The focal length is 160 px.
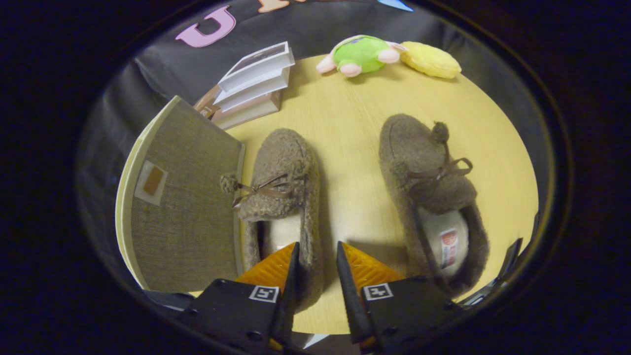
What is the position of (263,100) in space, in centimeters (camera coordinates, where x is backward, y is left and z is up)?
(-25.9, 10.7, 18.4)

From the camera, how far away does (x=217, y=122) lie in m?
0.286

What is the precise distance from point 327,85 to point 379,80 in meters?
0.120

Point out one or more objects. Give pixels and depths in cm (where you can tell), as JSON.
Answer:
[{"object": "green plush toy", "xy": [362, 54]}, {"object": "storage box", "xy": [187, 207], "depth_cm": 13.8}, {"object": "desk", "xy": [345, 148], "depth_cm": 22.6}]

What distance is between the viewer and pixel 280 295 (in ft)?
0.205

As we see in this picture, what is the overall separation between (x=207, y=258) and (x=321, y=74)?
1.630ft

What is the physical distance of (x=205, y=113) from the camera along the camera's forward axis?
0.301 m

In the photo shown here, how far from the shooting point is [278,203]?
0.144 m

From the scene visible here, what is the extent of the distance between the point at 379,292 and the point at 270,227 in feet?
0.520

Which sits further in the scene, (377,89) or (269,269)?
(377,89)

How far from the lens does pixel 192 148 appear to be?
0.508 ft

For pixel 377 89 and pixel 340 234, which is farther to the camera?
pixel 377 89

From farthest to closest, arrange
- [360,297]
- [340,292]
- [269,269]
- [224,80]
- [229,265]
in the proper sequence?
[224,80], [229,265], [340,292], [269,269], [360,297]

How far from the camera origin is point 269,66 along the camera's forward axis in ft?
0.764

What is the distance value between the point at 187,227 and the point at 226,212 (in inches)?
3.01

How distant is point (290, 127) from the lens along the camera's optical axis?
26.3cm

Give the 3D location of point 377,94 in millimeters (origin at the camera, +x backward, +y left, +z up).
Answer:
(-256, -114, 199)

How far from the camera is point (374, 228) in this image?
177mm
